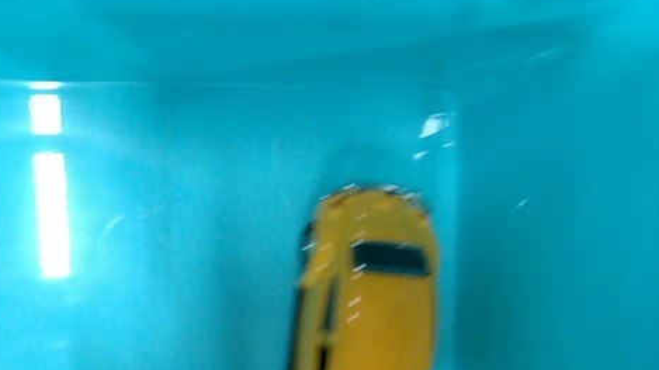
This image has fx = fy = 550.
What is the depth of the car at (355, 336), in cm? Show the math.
Real span: about 4.7 cm
Edges: (294, 329), (433, 347)
Span in the image = sqrt((433 - 294)^2 + (347 - 329)^2) = 140 px
Distance = focal length * real span / span in the image = 550 * 4.7 / 140 = 18.5 cm
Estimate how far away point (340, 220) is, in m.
0.177
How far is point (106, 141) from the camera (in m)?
0.180
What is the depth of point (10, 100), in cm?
17.2
